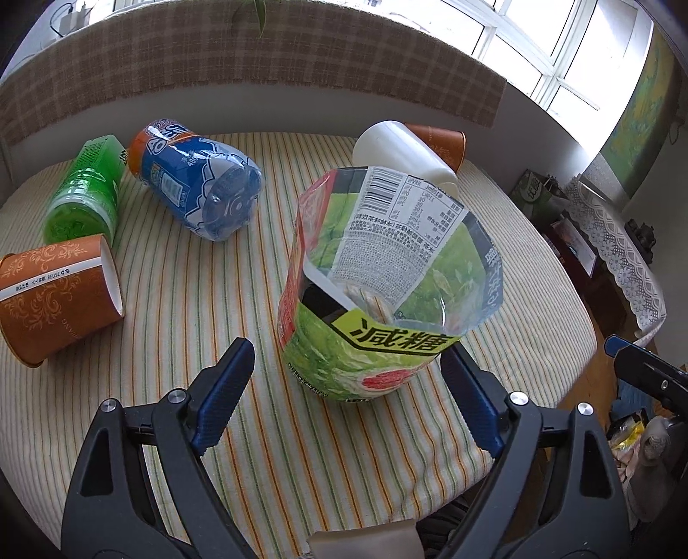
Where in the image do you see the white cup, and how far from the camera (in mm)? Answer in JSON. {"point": [404, 155], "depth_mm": 213}
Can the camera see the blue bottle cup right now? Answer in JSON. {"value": true}
